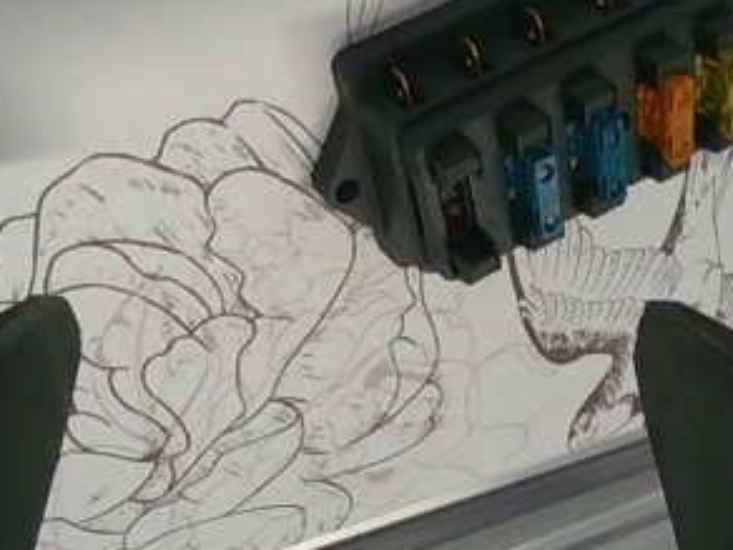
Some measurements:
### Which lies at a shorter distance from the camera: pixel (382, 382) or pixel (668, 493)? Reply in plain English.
Pixel (668, 493) is nearer.

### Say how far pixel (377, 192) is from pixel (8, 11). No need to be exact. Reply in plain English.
Roughly 8 centimetres in a straight line.

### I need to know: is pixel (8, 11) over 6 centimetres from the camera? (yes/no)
Yes

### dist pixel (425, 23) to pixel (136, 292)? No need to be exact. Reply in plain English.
Around 8 centimetres, point to point.

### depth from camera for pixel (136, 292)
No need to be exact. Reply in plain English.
That's 20 centimetres.

